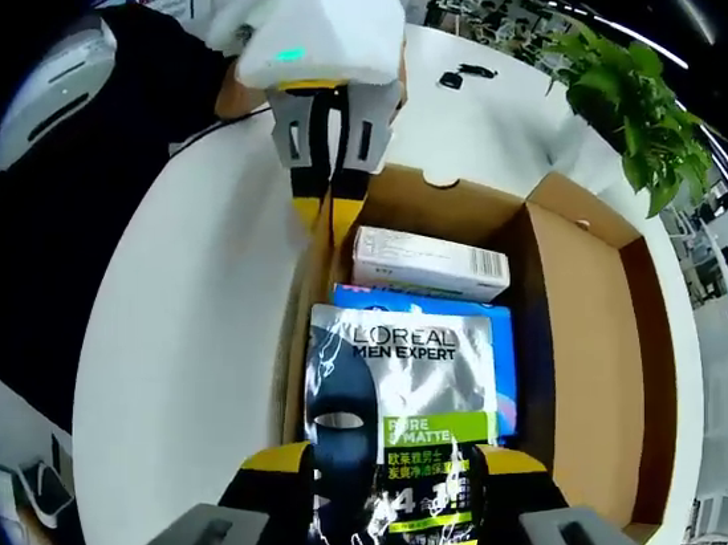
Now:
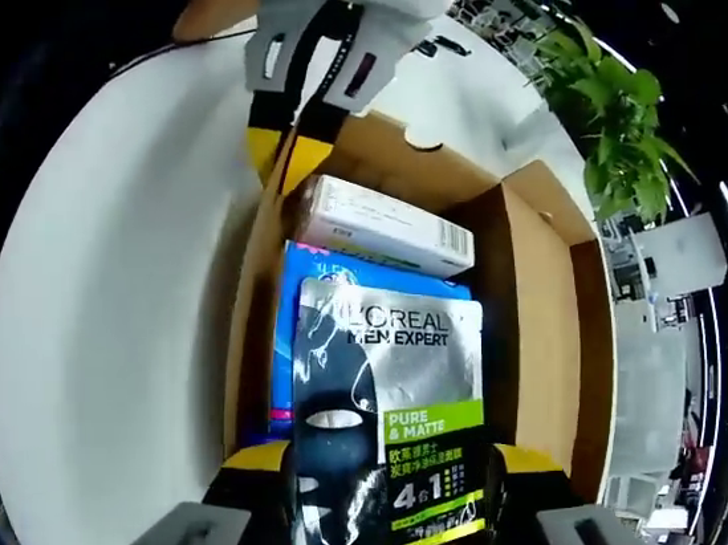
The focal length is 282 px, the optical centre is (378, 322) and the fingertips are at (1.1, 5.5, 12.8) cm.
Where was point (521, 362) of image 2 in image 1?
[556, 372]
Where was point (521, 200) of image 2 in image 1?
[552, 214]
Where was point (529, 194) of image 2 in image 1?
[557, 206]
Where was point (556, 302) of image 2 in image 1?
[603, 310]
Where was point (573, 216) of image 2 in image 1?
[610, 218]
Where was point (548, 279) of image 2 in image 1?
[593, 287]
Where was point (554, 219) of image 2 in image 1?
[592, 225]
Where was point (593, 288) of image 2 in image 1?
[646, 289]
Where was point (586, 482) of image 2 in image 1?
[651, 499]
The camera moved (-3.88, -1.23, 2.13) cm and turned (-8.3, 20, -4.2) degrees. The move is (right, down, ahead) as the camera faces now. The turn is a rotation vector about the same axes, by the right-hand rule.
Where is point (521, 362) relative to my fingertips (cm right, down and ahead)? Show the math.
Same point in image 1: (556, 372)
Lens distortion: too large to triangulate
Depth ≈ 16.5 cm
Right of the camera ≈ 9.3 cm
Down from the camera ≈ 2.6 cm
Offset = (right, down, depth) - fingertips = (9.3, 2.6, 16.5) - (1.1, 5.5, 12.8) = (8.2, -2.9, 3.7) cm
Between the fingers? no
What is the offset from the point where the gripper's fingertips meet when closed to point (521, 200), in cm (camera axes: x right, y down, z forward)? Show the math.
Same point in image 1: (552, 214)
Lens distortion: too large to triangulate
Depth ≈ 20.7 cm
Right of the camera ≈ 12.5 cm
Down from the camera ≈ -10.6 cm
Offset = (right, down, depth) - fingertips = (12.5, -10.6, 20.7) - (1.1, 5.5, 12.8) = (11.4, -16.1, 7.9) cm
Between the fingers? no
